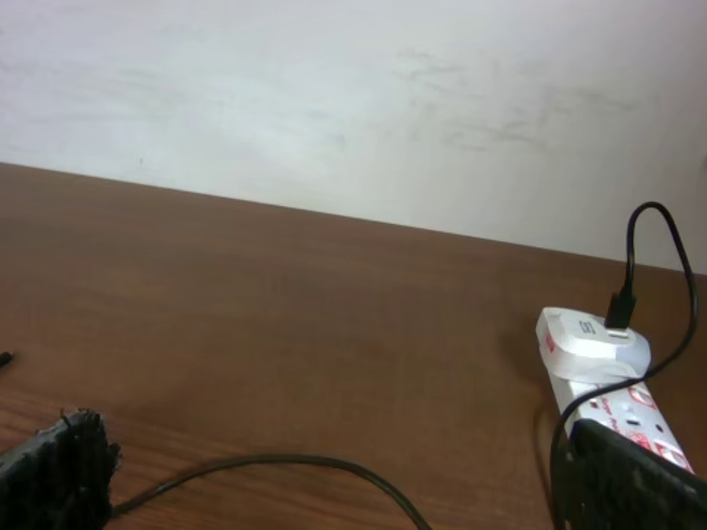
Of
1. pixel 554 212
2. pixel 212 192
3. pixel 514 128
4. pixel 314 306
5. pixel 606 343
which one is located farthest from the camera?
pixel 212 192

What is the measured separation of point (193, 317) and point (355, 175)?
0.294m

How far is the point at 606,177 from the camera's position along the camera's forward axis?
574 mm

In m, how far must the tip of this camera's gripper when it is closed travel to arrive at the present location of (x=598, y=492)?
0.047

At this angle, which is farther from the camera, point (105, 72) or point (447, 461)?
point (105, 72)

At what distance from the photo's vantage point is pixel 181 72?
0.582 meters

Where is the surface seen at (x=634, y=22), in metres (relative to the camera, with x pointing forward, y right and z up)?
(0.499, 0.291, 0.252)

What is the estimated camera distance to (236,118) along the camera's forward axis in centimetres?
59.9

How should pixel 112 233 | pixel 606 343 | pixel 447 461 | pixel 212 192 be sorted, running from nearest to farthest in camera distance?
pixel 447 461, pixel 606 343, pixel 112 233, pixel 212 192

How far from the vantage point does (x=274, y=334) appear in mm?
402

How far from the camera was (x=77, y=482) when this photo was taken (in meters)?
0.082

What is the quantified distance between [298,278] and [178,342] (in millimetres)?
145

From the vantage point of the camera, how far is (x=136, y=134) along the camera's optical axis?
62.5cm

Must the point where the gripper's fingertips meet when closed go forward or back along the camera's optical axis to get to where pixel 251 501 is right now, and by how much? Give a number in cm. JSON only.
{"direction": "forward", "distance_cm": 17.2}

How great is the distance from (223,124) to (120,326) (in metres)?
0.318

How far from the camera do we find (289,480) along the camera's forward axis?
281mm

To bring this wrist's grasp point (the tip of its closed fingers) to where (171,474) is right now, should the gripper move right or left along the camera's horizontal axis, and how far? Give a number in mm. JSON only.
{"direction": "left", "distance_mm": 103}

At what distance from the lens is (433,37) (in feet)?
1.738

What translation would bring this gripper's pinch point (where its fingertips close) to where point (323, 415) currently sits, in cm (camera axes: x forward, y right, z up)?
(23.4, -1.8, -6.9)

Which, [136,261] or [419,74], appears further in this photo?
[419,74]

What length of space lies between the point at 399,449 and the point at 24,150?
26.18 inches

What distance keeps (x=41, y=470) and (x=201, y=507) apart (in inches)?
8.47

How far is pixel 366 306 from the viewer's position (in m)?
0.456

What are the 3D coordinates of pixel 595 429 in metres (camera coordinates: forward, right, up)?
(0.087, 0.044, -0.030)

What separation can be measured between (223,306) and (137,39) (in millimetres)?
373

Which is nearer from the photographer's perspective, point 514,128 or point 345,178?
point 514,128

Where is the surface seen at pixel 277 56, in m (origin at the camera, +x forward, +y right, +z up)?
(0.559, -0.090, 0.246)
